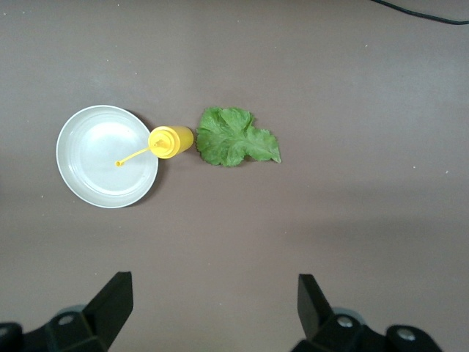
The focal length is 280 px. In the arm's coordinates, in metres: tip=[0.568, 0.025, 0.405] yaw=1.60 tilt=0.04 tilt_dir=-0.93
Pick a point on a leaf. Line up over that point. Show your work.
Leaf: at (229, 137)
Spot straight below the gripper: (236, 178)
Offset right in the image ≈ -0.013 m
Offset up in the image ≈ 0.080 m
Image right, in the arm's axes = (cos(yaw), sin(yaw)) = (cos(1.60), sin(1.60)) = (-0.029, 1.000)
Image up, in the arm's axes = (-sin(yaw), cos(yaw)) = (-1.000, -0.029)
Move = offset right × image right + offset up × image up = -0.013 × (-0.029, 1.000) + 0.080 × (-1.000, -0.029) = (-0.080, -0.015) m
New position = tip + move = (0.568, 0.025) + (-0.080, -0.015) = (0.488, 0.010) m
Distance to move = √((-0.080)² + (-0.015)²) = 0.081 m
Lined up already (within 0.02 m)? 0.081 ≥ 0.02, so no
